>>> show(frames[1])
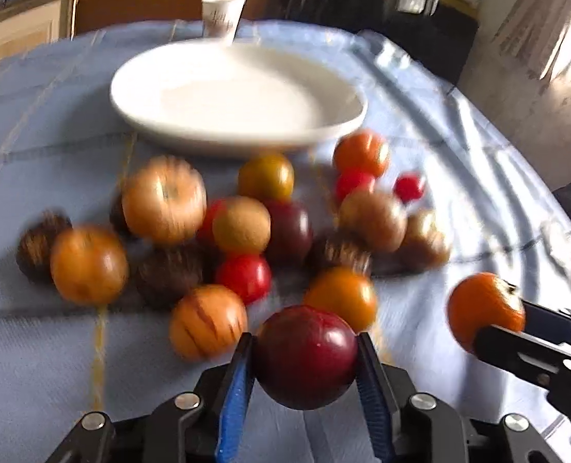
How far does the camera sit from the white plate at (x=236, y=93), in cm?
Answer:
32.9
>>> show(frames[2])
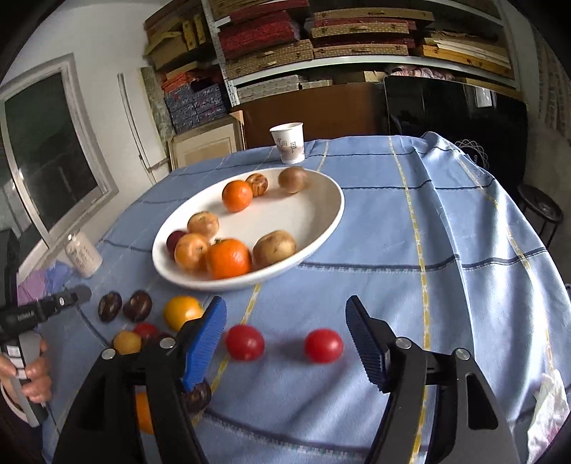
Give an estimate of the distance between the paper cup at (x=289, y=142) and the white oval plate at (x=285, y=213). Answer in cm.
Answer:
21.9
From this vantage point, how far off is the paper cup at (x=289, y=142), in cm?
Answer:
43.3
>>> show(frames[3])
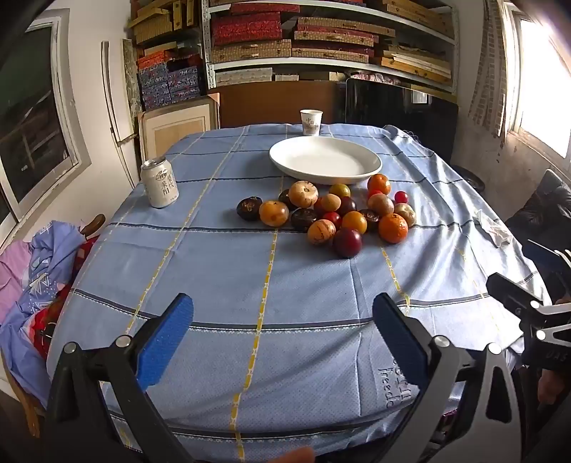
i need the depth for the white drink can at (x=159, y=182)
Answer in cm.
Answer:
35.5
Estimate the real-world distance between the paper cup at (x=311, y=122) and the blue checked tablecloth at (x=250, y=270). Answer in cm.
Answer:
56.1
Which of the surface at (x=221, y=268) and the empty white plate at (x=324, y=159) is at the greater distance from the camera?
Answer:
empty white plate at (x=324, y=159)
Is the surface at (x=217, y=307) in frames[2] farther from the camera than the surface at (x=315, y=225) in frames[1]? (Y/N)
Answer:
N
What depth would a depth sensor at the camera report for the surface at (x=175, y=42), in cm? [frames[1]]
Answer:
45.0
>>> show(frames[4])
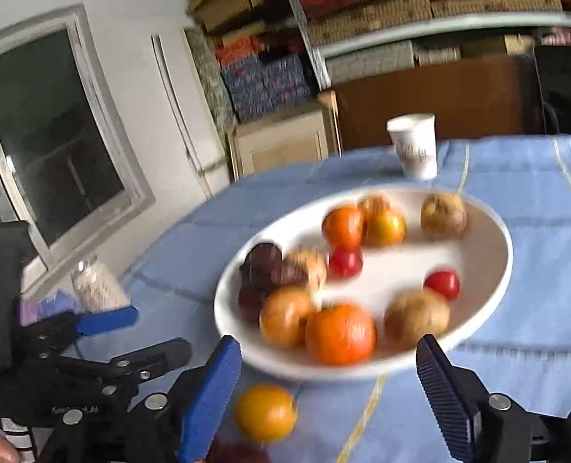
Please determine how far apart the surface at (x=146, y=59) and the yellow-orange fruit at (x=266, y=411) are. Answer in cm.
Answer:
168.9
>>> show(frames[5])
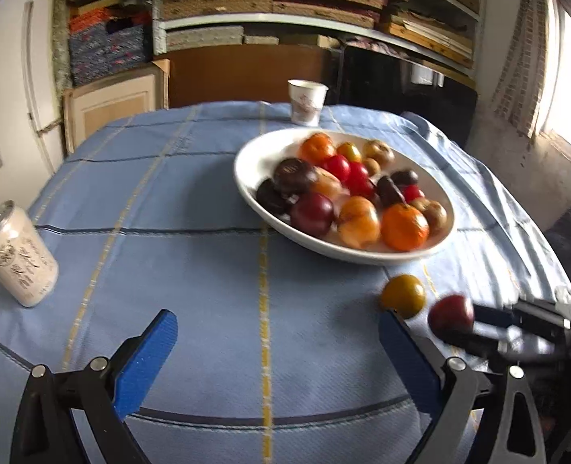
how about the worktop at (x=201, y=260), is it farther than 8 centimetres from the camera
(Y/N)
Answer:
Y
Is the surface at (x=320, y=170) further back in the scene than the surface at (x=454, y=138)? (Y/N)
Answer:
N
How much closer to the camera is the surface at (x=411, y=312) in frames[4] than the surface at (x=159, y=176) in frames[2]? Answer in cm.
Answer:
125.6
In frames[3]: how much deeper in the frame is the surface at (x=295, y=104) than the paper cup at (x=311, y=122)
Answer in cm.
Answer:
66.6
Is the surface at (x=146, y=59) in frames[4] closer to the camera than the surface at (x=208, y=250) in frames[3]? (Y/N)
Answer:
N
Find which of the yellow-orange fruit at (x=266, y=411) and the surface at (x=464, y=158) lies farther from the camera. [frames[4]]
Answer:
surface at (x=464, y=158)
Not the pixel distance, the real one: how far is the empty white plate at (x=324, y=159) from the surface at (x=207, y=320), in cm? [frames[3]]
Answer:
45.1
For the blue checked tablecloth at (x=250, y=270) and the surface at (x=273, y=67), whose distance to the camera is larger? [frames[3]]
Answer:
surface at (x=273, y=67)
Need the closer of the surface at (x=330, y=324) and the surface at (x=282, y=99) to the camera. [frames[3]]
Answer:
surface at (x=330, y=324)
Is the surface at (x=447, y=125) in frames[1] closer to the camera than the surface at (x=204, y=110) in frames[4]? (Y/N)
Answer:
Y
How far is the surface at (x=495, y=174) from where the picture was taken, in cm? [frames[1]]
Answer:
34.6
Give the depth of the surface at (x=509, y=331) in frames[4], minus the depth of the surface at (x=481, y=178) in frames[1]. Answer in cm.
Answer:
-16.8
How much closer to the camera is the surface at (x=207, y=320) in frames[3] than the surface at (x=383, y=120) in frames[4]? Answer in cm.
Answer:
99.8
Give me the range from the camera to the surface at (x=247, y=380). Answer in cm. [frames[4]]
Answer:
21.9
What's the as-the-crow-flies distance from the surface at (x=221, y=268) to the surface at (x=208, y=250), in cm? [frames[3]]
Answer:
4.2
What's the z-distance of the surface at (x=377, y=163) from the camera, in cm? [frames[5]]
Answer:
30.2
